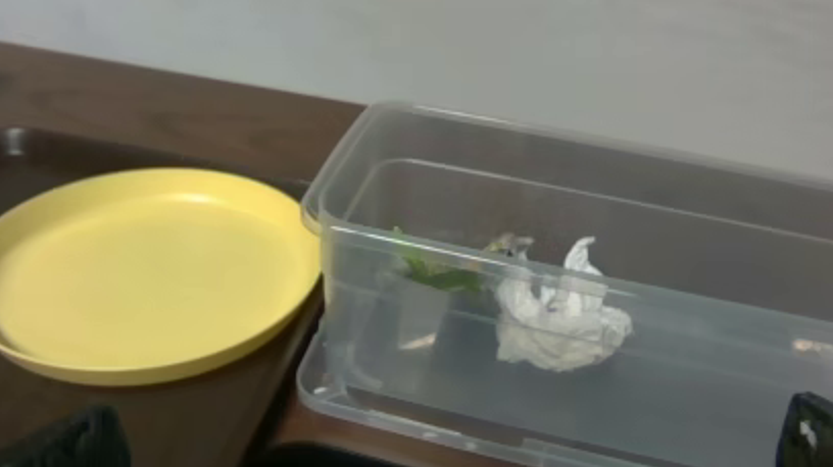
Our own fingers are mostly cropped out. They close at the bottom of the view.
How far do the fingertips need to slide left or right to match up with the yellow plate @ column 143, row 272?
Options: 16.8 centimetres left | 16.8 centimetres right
16.8 centimetres left
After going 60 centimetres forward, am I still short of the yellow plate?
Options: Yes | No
No
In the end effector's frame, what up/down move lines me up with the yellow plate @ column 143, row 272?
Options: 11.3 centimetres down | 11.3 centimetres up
11.3 centimetres down
